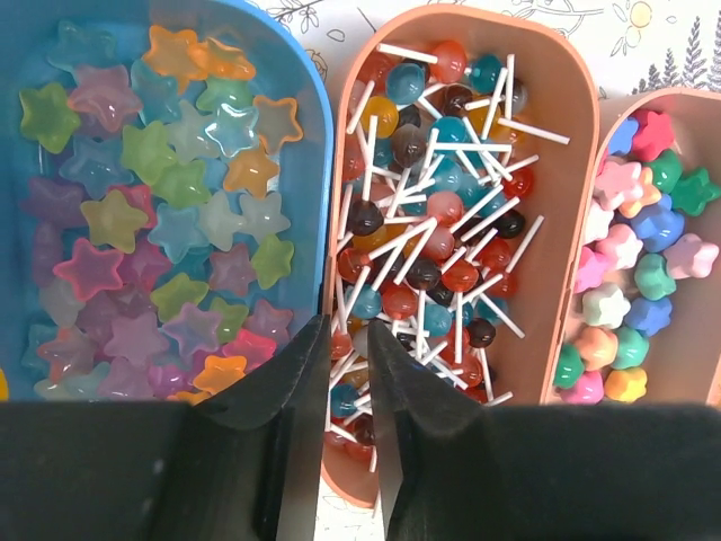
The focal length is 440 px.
Question: What's the 3D distance the spot at 619,167 to the spot at 466,363? Round it.
Answer: 11 centimeters

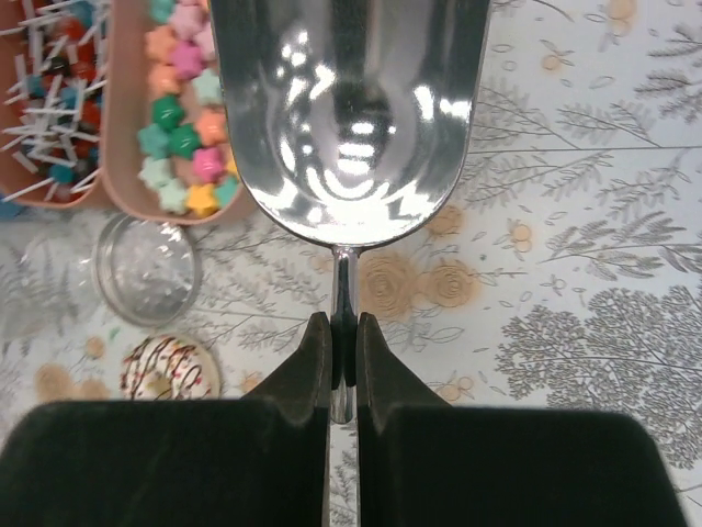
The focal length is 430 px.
Question: What's the 3D distance the spot at 533,70 to the spot at 344,223? Round it.
Answer: 19 centimeters

